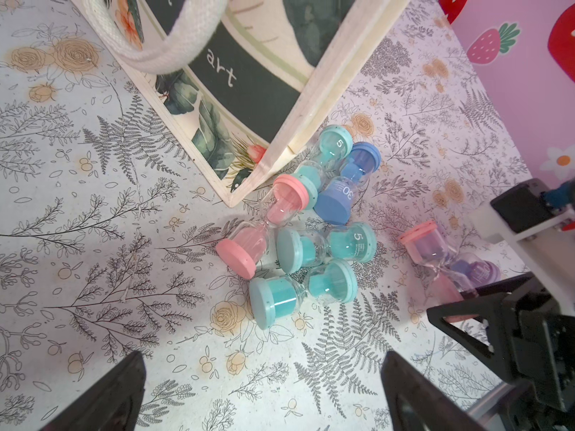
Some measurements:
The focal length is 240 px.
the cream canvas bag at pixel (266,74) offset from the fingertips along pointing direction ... 0.11 m
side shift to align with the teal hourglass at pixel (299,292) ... 0.03 m to the right
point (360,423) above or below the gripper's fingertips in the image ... Below
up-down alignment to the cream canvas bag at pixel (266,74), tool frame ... 0.10 m up
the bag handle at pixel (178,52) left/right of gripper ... Left
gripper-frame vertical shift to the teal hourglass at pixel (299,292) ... 0.07 m down
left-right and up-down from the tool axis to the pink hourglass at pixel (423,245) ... 0.19 m to the right / 0.07 m down
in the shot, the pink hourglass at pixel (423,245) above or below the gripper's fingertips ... Above
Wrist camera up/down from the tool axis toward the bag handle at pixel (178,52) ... Up
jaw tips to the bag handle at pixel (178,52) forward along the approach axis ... 0.08 m
